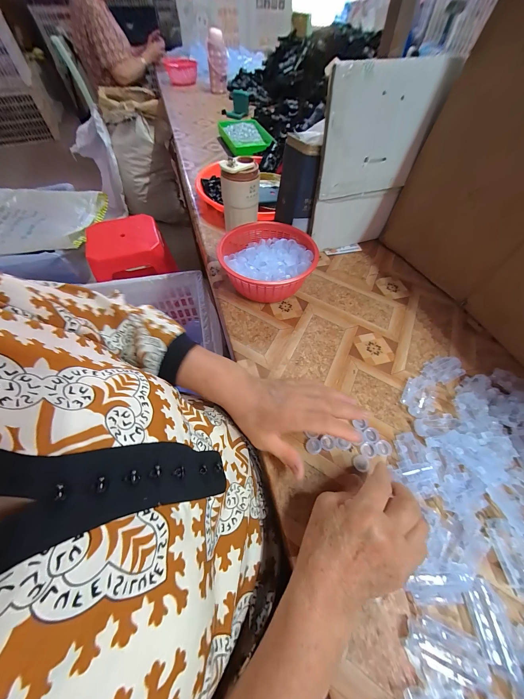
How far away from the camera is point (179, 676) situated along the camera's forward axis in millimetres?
141

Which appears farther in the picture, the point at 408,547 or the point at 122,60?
the point at 122,60

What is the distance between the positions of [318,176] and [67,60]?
7.394ft

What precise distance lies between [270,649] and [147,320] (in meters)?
0.360

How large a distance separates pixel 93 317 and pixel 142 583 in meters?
0.265

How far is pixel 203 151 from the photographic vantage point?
2.964 ft

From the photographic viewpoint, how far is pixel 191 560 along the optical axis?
0.176 m

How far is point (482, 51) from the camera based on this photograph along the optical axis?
326 mm

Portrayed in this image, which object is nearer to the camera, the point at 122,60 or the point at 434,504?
the point at 434,504

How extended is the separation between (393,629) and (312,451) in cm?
17.9

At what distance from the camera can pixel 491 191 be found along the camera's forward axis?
0.409m

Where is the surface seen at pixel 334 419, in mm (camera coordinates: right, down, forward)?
(86, 84, 293)

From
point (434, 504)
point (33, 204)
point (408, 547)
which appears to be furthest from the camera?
point (33, 204)

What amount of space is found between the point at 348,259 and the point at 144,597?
0.614 m

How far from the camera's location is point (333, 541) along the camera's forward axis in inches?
9.04

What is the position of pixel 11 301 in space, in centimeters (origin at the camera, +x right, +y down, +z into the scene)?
(-20.8, -4.0, 20.5)

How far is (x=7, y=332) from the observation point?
6.88 inches

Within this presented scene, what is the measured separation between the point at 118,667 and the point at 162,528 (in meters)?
0.057

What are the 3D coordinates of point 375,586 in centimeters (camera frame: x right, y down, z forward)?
(10.2, 21.4, 22.3)

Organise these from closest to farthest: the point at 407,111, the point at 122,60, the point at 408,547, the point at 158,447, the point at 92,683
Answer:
the point at 92,683 < the point at 158,447 < the point at 408,547 < the point at 407,111 < the point at 122,60

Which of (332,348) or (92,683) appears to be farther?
(332,348)

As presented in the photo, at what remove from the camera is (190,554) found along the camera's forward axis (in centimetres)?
17.7

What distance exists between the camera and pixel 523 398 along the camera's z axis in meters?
0.363
